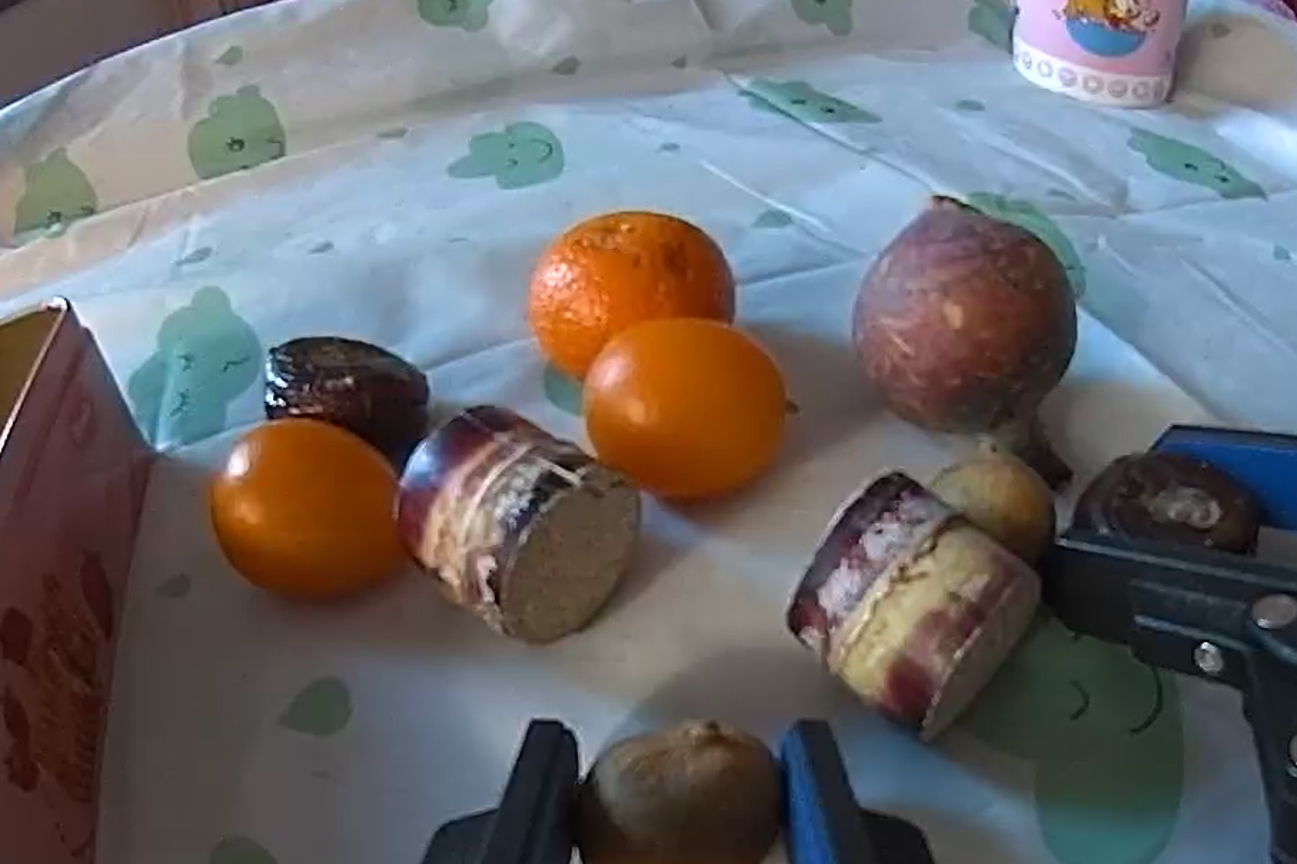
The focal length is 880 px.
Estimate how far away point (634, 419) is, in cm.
15.8
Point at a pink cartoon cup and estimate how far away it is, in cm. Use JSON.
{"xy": [1100, 5], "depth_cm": 31.7}
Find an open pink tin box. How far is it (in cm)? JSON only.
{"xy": [15, 635], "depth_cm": 11.7}
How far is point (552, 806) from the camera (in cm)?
9.9
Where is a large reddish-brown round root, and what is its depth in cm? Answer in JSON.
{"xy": [965, 335], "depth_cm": 15.4}
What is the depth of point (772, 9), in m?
0.370
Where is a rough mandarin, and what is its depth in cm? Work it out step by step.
Pixel: (629, 285)
Edge pixels: (528, 322), (719, 246)
Size in the image = √((719 - 528)² + (322 - 246)²) = 206 px
Physical size ≈ 4.5 cm
Distance = focal length × physical size / size in the image = 880 × 4.5 / 206 = 19.2 cm
